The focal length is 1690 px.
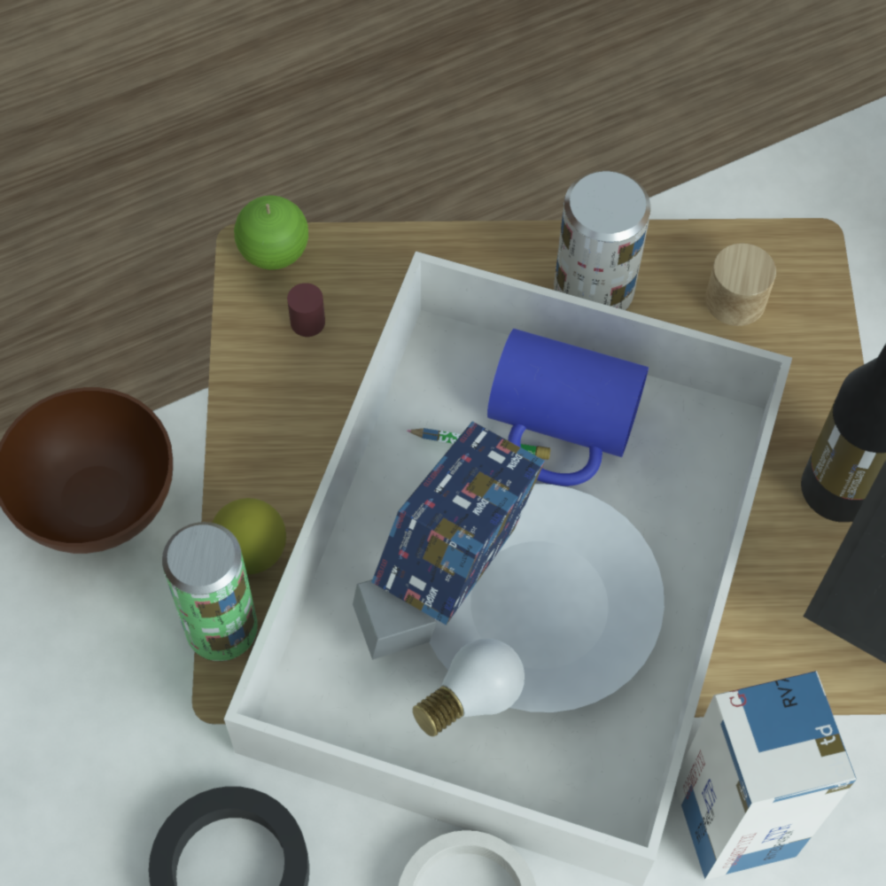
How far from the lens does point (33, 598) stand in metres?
1.256

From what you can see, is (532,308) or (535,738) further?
(532,308)

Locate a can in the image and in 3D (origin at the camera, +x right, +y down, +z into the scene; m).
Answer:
(211, 590), at (-0.154, 0.098, 1.119)

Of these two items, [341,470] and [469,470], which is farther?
[341,470]

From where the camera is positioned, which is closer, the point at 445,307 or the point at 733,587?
the point at 733,587

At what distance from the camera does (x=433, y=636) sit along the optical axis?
47.98 inches

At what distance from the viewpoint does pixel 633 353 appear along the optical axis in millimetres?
1328

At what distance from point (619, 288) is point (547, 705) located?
0.343 m

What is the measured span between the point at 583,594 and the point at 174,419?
1.147 ft

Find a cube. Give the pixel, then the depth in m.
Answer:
[389,621], 1.172 m

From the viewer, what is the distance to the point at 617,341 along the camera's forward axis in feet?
4.328

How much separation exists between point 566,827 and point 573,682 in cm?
13.6

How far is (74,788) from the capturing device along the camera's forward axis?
1.189 meters

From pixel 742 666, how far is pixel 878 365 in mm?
249

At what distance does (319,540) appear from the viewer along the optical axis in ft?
4.073

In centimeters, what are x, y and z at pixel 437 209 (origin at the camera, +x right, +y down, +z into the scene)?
(-0.8, -30.8, 222.6)

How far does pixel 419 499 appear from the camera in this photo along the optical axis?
1136 millimetres

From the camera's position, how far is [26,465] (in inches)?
50.47

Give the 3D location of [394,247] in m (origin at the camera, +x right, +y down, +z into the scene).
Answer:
(-0.040, -0.163, 1.406)
